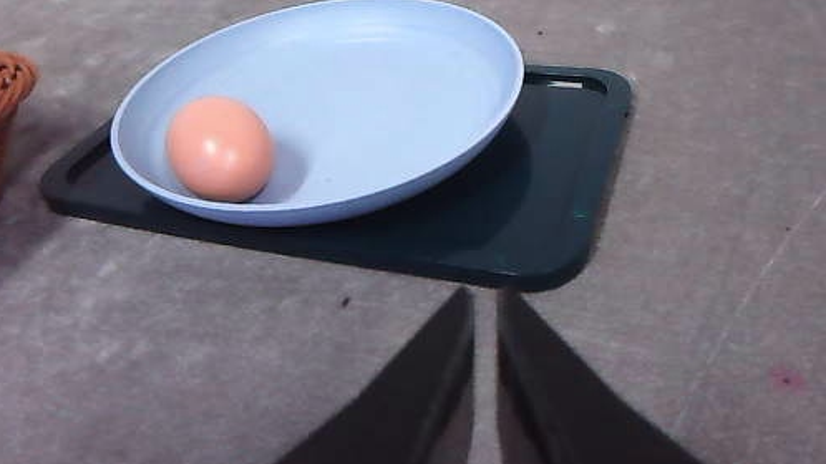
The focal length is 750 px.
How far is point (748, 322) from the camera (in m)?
0.27
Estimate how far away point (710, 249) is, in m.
0.30
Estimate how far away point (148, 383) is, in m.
0.27
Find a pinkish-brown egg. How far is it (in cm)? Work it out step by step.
Location: (219, 143)
Edges: (166, 149), (272, 149)
Apparent size = 272 - 166 = 106 px
Real size: about 4.4 cm
Distance from the camera = focal length * real size / apparent size = 750 * 4.4 / 106 = 31.1 cm
